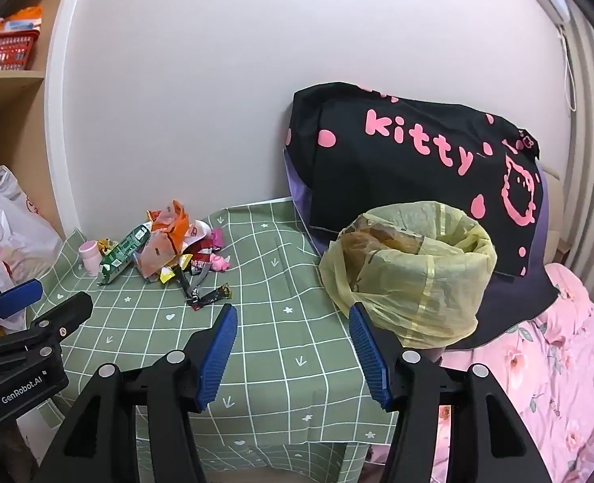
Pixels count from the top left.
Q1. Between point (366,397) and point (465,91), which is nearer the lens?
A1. It looks like point (366,397) is nearer.

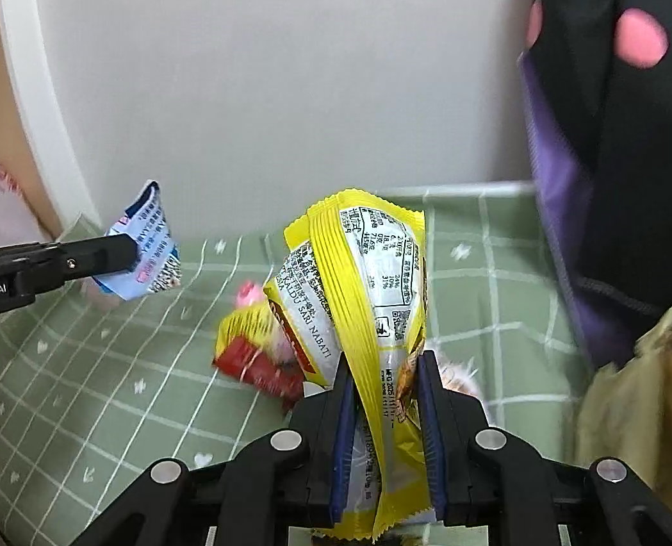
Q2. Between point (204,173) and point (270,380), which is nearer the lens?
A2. It looks like point (270,380) is nearer.

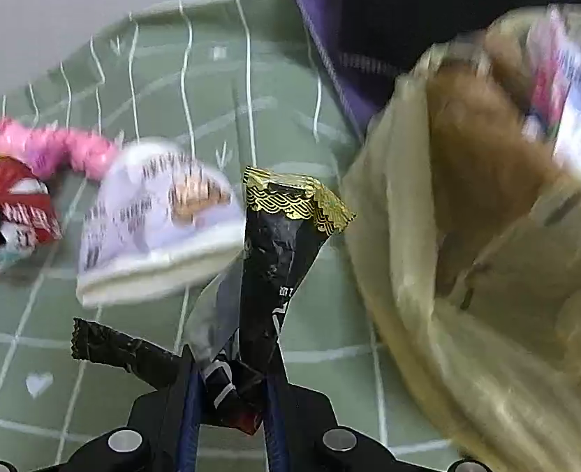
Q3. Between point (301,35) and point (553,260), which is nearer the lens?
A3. It looks like point (553,260) is nearer.

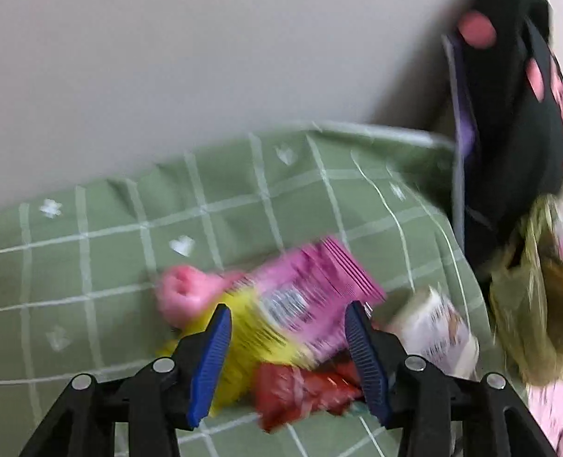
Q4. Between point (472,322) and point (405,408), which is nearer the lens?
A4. It looks like point (405,408) is nearer.

